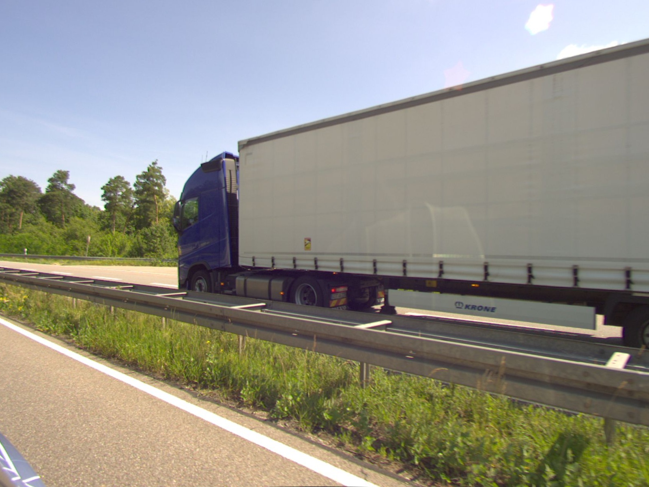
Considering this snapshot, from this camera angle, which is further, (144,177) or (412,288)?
(144,177)

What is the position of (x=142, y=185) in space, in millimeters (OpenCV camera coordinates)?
(-33789, -10484, 74520)

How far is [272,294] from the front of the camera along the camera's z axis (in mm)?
9172

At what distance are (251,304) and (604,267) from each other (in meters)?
6.76

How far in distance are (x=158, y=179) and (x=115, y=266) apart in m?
43.6

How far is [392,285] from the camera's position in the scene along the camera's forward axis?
29.3 ft

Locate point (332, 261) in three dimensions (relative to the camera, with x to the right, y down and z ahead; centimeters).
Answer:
(16, 35, 791)

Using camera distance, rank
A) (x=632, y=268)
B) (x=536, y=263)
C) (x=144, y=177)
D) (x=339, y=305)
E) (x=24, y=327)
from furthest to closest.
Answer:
(x=144, y=177)
(x=24, y=327)
(x=339, y=305)
(x=536, y=263)
(x=632, y=268)

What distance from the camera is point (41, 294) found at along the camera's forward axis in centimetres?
947

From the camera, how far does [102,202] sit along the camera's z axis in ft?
255

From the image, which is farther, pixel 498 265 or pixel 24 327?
pixel 24 327

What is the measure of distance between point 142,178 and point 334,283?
76.0 metres

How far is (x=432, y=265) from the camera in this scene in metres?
6.75

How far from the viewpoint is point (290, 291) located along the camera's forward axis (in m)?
8.67

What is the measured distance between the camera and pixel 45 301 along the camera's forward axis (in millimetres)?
9656

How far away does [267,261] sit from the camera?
916 centimetres

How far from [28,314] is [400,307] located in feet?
27.0

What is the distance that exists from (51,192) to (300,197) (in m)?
87.3

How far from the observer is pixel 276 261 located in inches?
352

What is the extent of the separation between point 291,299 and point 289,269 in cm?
64

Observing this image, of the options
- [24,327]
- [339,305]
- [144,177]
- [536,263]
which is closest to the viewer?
[536,263]

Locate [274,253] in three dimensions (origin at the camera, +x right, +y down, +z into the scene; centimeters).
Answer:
(-112, 20, 898)

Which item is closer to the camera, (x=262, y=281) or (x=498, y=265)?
(x=498, y=265)
